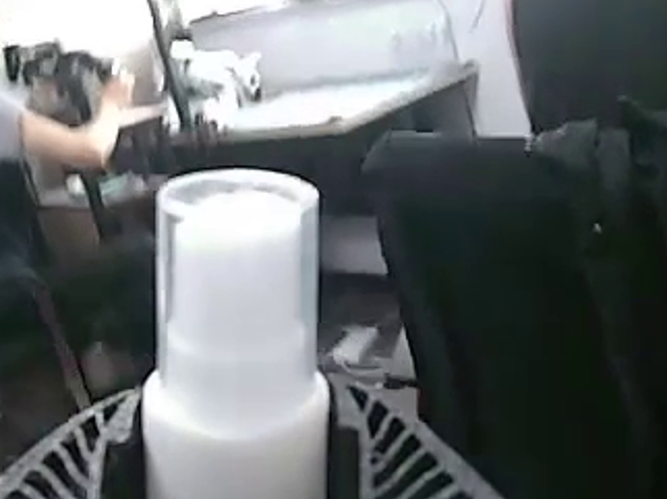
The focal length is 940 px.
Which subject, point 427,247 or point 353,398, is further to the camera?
point 427,247

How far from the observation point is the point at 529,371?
29.43 inches

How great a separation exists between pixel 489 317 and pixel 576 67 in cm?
21.2

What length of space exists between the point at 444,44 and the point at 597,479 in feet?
5.991

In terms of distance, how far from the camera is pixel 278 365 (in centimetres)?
11.5

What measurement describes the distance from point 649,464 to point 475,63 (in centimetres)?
182.5

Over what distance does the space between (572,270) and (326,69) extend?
2067mm

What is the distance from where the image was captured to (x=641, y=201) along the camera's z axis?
0.629 m

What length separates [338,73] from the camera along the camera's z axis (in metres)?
2.642

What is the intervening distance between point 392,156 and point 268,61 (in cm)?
209.5

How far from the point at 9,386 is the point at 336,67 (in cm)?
127.9

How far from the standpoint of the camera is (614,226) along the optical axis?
63.1 centimetres

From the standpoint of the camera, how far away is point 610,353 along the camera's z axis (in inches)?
26.98

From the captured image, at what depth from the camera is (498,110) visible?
241.5 cm

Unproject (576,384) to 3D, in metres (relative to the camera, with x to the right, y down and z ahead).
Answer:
(0.184, 0.102, 0.725)

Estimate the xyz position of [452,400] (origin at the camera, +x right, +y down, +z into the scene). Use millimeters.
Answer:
(101, 129, 807)

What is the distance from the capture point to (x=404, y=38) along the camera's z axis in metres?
2.495

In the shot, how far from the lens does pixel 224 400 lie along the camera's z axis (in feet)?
0.376

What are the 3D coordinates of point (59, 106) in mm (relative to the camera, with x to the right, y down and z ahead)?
(-545, -284, 1844)

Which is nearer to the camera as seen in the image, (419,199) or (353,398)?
(353,398)
